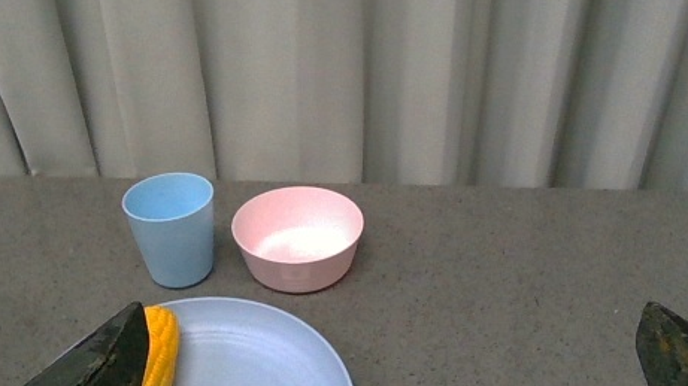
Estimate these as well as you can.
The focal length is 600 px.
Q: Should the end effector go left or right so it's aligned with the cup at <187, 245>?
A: left
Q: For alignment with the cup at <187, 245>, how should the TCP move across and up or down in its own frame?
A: left by 13.2 centimeters and down by 22.7 centimeters
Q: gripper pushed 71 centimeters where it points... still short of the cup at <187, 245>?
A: no
